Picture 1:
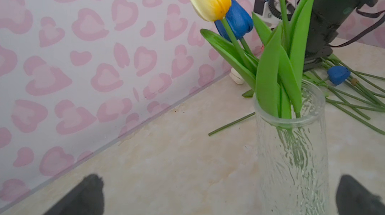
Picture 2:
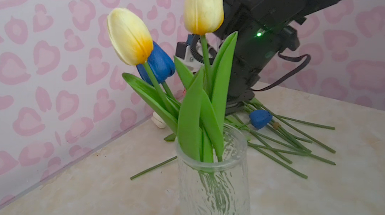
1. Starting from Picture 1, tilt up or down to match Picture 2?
Up
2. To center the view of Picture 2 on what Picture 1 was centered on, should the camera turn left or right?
Left
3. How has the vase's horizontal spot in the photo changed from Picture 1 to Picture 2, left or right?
Left
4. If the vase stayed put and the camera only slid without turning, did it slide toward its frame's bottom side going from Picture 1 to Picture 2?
No
